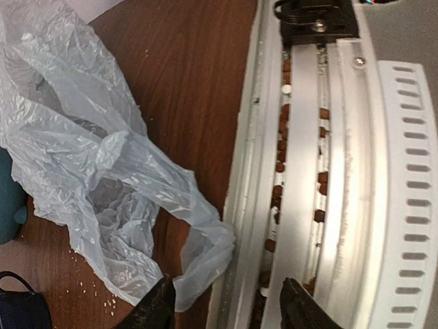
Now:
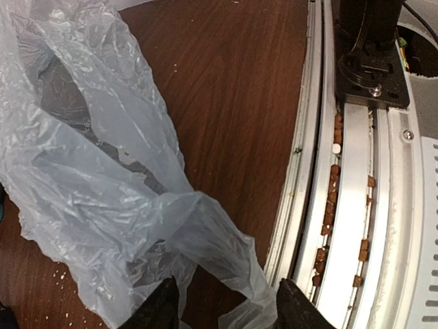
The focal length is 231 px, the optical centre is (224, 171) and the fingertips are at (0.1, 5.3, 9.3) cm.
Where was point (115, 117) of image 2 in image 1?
[74, 96]
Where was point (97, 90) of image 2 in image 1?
[59, 80]
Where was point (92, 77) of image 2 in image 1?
[55, 72]
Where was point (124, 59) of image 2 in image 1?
[87, 55]
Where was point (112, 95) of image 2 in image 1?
[70, 81]
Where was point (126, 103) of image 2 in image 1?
[80, 83]
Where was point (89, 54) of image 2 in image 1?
[52, 57]
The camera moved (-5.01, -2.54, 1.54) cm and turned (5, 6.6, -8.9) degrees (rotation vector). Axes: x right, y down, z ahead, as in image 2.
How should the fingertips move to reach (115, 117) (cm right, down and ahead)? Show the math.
Match in image 1: (74, 96)
Lens distortion: too large to triangulate
Depth ≈ 10.5 cm
Right of the camera ≈ -5.5 cm
Down from the camera ≈ -2.7 cm
Offset = (right, down, depth) − fingertips = (-5.5, -2.7, 10.5) − (0.1, 5.3, 9.3) = (-5.6, -8.0, 1.2) cm
Would the fingertips close on that exact spot? no
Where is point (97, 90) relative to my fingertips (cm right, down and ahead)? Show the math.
Match in image 1: (59, 80)
Lens distortion: too large to triangulate
Depth ≈ 10.1 cm
Right of the camera ≈ -6.5 cm
Down from the camera ≈ -4.2 cm
Offset = (right, down, depth) − fingertips = (-6.5, -4.2, 10.1) − (0.1, 5.3, 9.3) = (-6.6, -9.5, 0.8) cm
Would the fingertips close on that exact spot? no
